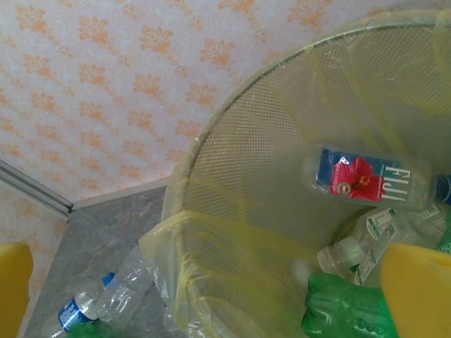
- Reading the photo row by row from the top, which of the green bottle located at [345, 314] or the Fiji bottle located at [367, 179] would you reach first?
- The Fiji bottle
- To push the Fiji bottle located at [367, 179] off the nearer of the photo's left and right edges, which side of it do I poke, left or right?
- Left
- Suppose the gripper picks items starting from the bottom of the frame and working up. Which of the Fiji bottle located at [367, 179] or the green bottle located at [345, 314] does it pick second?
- The Fiji bottle
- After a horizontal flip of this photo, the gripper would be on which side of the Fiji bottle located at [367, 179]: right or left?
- Right
